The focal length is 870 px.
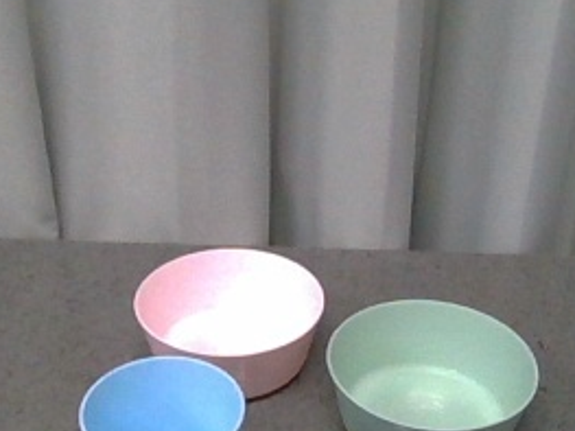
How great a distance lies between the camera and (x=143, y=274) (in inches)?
25.95

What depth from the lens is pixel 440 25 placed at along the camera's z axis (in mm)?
656

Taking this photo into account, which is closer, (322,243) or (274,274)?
(274,274)

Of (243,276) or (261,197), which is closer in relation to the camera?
(243,276)

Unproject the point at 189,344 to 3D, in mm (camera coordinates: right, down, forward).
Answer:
(-66, 86, 577)

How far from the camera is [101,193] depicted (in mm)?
698

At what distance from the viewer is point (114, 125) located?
66.4cm

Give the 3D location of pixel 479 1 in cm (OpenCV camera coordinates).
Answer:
(13.9, -15.5, 64.6)

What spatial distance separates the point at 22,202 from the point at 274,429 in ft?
0.998

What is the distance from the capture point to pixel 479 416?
0.517m

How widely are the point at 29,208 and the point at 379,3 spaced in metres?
0.317

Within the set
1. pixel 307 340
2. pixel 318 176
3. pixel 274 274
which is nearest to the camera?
pixel 307 340

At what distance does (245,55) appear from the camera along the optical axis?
0.635 m

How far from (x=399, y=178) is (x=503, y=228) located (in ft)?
0.334

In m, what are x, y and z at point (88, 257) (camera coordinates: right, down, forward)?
(-0.157, 0.033, 0.682)

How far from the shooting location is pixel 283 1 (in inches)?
25.36

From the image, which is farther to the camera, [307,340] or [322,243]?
[322,243]

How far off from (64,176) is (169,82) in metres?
0.128

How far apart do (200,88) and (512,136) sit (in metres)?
0.241

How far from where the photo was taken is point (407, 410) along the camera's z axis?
52.4 cm

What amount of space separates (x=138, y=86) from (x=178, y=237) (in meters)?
0.131

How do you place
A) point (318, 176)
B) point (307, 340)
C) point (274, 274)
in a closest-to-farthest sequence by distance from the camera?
point (307, 340), point (274, 274), point (318, 176)

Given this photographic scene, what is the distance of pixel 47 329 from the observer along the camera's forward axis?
0.594 metres
